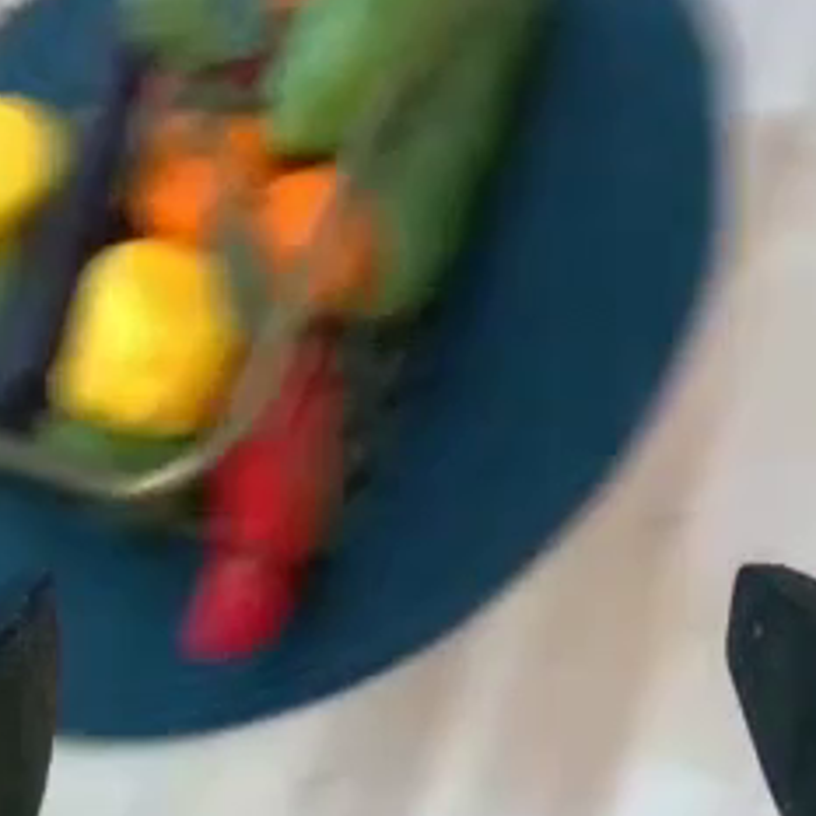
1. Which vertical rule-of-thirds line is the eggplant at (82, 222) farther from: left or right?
right
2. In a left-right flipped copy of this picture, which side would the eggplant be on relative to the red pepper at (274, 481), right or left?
right
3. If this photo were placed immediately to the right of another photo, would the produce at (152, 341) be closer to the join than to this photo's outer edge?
yes
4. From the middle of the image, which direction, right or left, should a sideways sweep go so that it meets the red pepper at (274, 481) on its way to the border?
left
